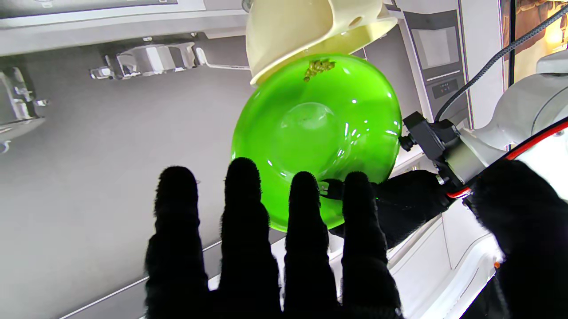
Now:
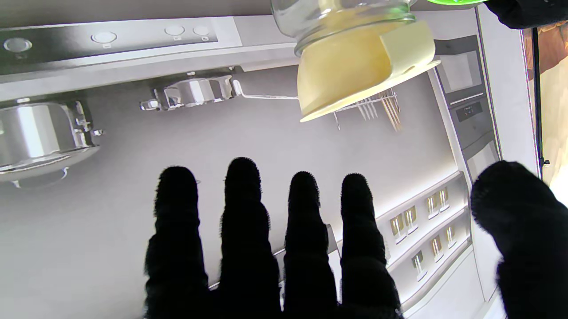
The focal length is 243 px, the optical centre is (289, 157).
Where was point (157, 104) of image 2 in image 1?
[109, 72]
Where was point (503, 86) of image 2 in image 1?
[480, 63]
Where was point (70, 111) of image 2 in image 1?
[7, 79]
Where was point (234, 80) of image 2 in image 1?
[197, 48]
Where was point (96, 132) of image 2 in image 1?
[39, 102]
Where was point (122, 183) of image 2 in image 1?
[74, 157]
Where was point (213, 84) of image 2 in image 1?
[173, 51]
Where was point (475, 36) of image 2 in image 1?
[454, 11]
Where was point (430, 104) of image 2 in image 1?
[406, 80]
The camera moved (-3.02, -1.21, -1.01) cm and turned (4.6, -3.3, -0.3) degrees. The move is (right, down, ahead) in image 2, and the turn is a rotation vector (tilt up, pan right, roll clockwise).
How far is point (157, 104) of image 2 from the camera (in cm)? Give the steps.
In image 1: (109, 72)
Lens distortion: small
Corrected for the turn = (109, 72) rotated by (-4.6, 3.3, 0.3) degrees = (134, 95)
Shift in x = 134 − 157 = -23 px
Pixels from centre = 134 − 289 = -155 px
Depth = (focal length × move right − pixels from centre × move ahead) ÷ shift = (243 × (-3.02) − (-155) × (-1.01)) ÷ (-23) = (-733.86 − 156.55) ÷ (-23) = -890.41 ÷ (-23) = 38.7 cm
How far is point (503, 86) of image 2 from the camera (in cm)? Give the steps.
In image 1: (480, 63)
Lens distortion: small
Corrected for the turn = (480, 63) rotated by (-4.6, 3.3, 0.3) degrees = (498, 82)
Shift in x = 498 − 503 = -5 px, too small to triangulate
Depth ≈ 91.9 cm
